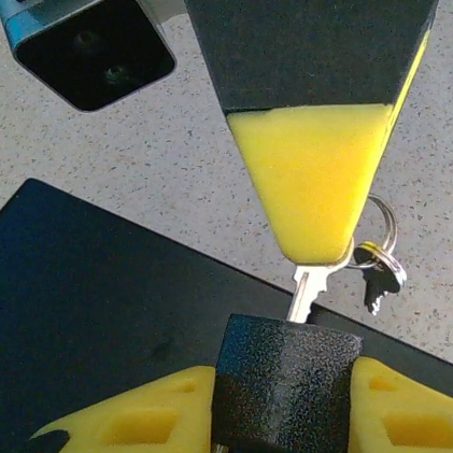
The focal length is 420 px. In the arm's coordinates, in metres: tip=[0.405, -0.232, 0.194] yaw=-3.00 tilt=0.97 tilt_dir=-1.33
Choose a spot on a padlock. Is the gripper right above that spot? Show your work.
Padlock: pixel (284, 393)
Spot straight below the gripper: (278, 390)
Error right in the image ~ 0.002 m
Error up in the image ~ -0.002 m
Image right, in the arm's axes = (cos(yaw), sin(yaw)) = (cos(-3.00), sin(-3.00)) = (-0.990, -0.141)
Image up, in the arm's axes = (-sin(yaw), cos(yaw)) = (0.141, -0.990)
Move = error right * image right + error up * image up = 0.002 * (-0.990, -0.141) + (-0.002) * (0.141, -0.990) = (-0.002, 0.002) m
Goal = tip + move = (0.405, -0.232) + (-0.002, 0.002) = (0.403, -0.230) m
Distance to move = sqrt((-0.002)**2 + 0.002**2) = 0.003 m
Lined up (within 0.02 m)? 0.003 < 0.02, so yes
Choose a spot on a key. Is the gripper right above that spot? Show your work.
Key: pixel (306, 289)
Spot straight below the gripper: (278, 390)
Error right in the image ~ 0.006 m
Error up in the image ~ 0.023 m
Image right, in the arm's axes = (cos(yaw), sin(yaw)) = (cos(-3.00), sin(-3.00)) = (-0.990, -0.141)
Image up, in the arm's axes = (-sin(yaw), cos(yaw)) = (0.141, -0.990)
Move = error right * image right + error up * image up = 0.006 * (-0.990, -0.141) + 0.023 * (0.141, -0.990) = (-0.003, -0.024) m
Goal = tip + move = (0.405, -0.232) + (-0.003, -0.024) = (0.402, -0.256) m
Distance to move = sqrt((-0.003)**2 + (-0.024)**2) = 0.024 m
Lined up (within 0.02 m)? 0.024 >= 0.02, so no
